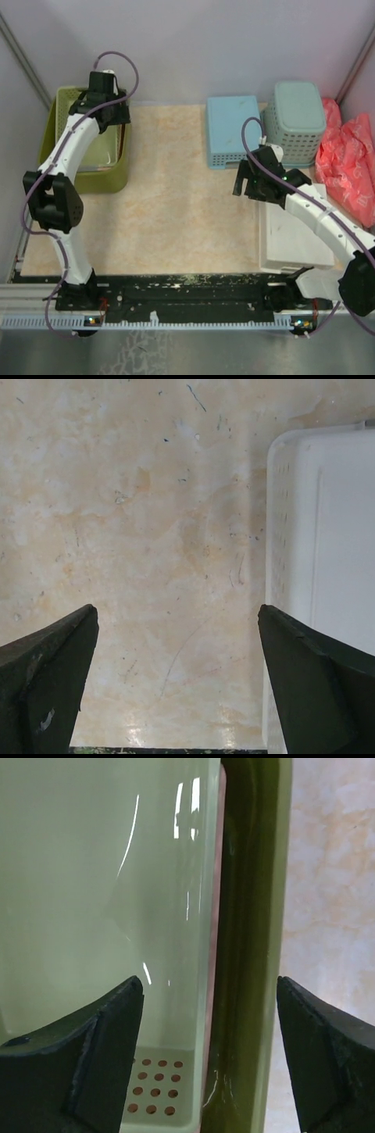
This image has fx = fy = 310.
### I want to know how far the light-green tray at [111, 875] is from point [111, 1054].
18.9 cm

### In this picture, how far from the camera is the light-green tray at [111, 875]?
26.2 cm

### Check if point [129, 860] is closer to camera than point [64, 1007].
yes

